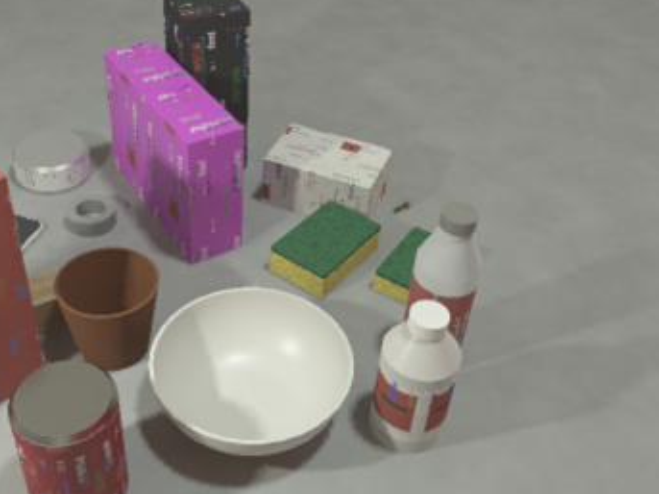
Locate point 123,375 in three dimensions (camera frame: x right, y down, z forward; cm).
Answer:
(-18.2, 11.4, 70.6)

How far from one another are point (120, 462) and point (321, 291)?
0.279 metres

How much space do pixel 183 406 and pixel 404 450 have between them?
18.5 cm

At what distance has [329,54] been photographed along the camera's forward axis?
1.201 meters

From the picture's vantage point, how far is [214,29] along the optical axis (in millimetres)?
824

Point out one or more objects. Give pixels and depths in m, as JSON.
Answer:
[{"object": "sponge", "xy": [325, 248], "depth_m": 0.810}, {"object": "bowl", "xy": [250, 370], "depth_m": 0.719}, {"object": "cup", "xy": [110, 293], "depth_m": 0.734}]

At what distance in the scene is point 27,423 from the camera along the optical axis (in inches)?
20.83

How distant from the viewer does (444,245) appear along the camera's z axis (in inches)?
25.85

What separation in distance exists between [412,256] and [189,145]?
25.4cm

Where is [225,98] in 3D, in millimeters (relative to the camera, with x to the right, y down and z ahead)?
(-115, -164, 884)

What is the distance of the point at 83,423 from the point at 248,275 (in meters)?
0.309

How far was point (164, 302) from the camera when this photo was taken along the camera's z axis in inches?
30.65

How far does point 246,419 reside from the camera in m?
0.678

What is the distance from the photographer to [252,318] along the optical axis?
72.9 centimetres

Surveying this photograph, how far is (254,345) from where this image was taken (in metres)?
0.730
